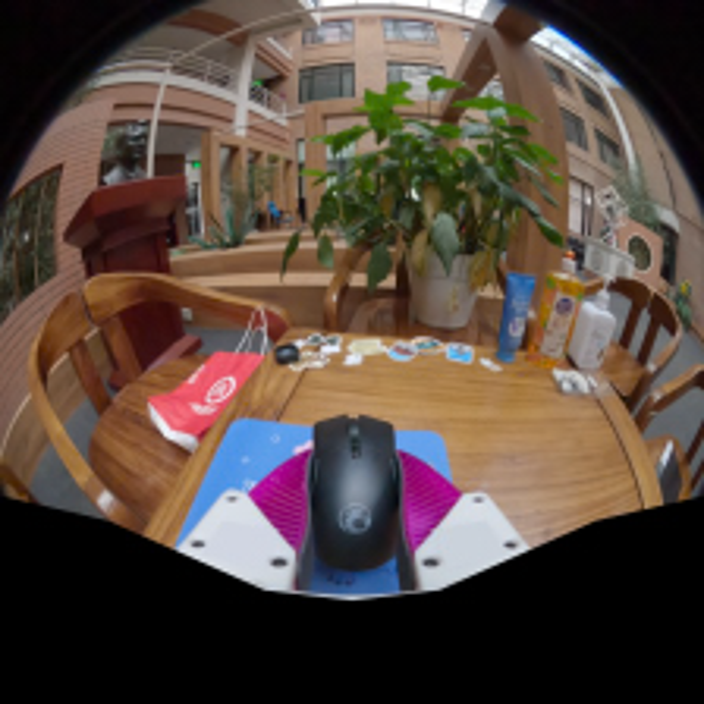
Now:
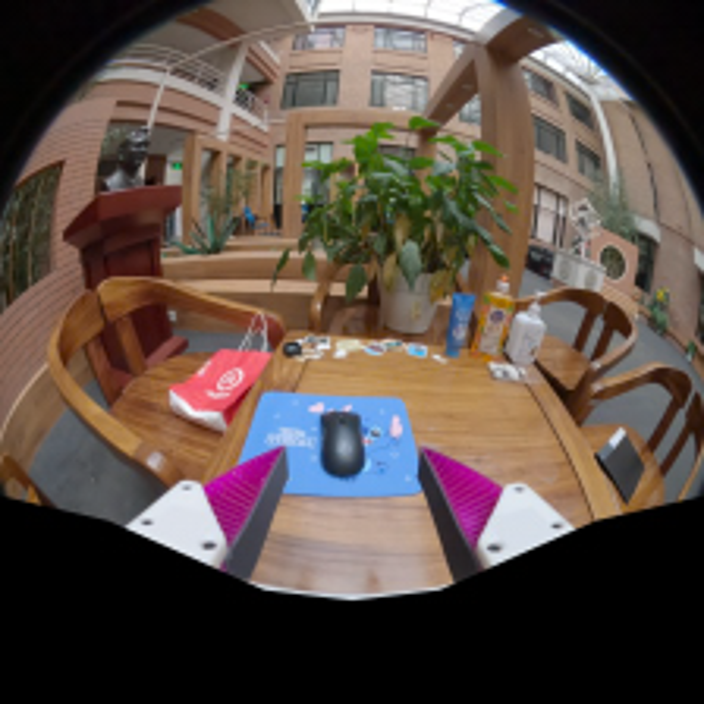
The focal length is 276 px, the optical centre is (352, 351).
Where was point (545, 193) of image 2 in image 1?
[570, 181]
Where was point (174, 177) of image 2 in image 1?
[193, 176]
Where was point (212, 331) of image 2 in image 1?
[229, 329]
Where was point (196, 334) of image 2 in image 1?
[211, 332]
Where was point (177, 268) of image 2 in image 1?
[194, 265]
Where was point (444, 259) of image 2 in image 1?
[483, 240]
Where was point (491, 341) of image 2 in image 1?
[557, 339]
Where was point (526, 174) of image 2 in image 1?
[559, 150]
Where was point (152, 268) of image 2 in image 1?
[158, 265]
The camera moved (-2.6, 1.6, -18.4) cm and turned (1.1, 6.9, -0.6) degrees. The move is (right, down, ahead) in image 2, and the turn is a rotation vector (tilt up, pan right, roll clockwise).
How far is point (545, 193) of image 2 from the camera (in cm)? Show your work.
In image 1: (570, 181)
Lens distortion: too large to triangulate
Estimated depth ~ 531.7 cm
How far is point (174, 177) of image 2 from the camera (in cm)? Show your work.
In image 1: (193, 176)
Lens distortion: too large to triangulate
Estimated depth ~ 485.1 cm
